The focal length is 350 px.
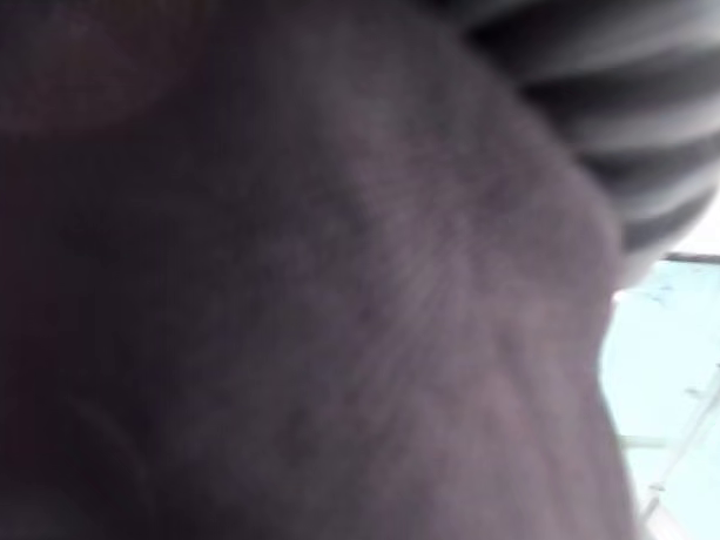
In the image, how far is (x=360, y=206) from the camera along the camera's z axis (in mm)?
57

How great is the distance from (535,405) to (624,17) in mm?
70

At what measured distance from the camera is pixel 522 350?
64 mm

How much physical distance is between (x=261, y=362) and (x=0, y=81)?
0.182 ft

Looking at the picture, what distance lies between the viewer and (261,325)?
0.044 meters

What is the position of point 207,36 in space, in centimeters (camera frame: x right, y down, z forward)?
(-2.3, -3.5, 5.6)

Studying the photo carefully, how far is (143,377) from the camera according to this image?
3.5 centimetres

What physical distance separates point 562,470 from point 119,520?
0.063 meters

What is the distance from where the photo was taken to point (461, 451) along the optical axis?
0.049m

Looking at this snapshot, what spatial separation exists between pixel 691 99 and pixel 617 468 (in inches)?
2.91

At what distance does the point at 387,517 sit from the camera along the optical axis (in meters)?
0.041

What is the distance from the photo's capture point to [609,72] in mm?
69

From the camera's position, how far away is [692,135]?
0.250ft

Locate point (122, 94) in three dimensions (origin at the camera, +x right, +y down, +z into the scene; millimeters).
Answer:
(-35, -26, 55)

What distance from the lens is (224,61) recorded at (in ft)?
0.184

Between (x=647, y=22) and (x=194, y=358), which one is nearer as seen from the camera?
(x=194, y=358)

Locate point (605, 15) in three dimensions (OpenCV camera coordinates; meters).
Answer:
(0.043, -0.045, 0.063)

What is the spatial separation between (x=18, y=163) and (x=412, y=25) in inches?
2.49

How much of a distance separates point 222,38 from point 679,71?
0.275 feet

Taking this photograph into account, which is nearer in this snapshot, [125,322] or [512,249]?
[125,322]

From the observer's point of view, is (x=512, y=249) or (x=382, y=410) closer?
(x=382, y=410)
